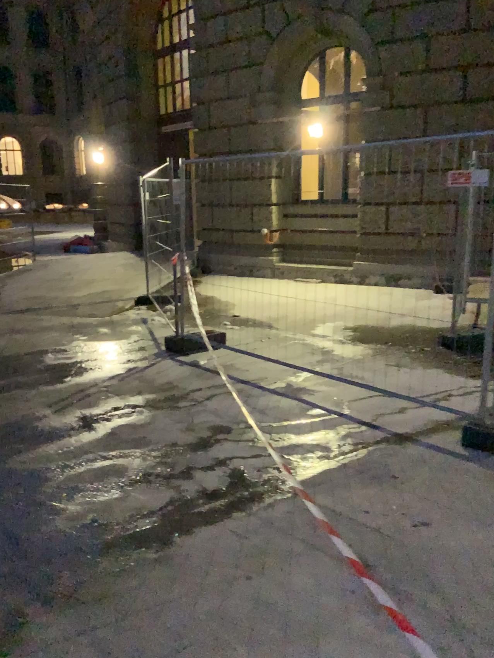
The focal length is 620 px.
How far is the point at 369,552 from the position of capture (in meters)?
2.72

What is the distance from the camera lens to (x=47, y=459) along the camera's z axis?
3713 millimetres

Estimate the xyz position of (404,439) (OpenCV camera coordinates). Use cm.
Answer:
(102, 71, 398)

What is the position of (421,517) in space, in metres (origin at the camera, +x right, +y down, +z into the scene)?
(0.86, 0.93, 3.02)

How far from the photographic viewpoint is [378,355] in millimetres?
4727

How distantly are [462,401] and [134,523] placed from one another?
7.76 feet

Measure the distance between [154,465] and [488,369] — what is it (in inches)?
84.5

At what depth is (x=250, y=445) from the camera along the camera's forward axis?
3.95m

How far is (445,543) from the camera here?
9.13 feet

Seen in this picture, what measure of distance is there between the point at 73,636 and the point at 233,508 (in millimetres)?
1103

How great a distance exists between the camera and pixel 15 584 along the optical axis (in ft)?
8.17

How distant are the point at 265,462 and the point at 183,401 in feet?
3.96

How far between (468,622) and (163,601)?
114 centimetres

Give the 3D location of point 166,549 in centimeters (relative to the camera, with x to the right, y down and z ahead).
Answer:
(-36, 99, 275)

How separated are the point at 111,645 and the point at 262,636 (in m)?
0.53

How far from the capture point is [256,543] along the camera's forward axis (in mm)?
2803

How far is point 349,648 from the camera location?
214 cm

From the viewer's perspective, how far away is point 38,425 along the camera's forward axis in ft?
14.1
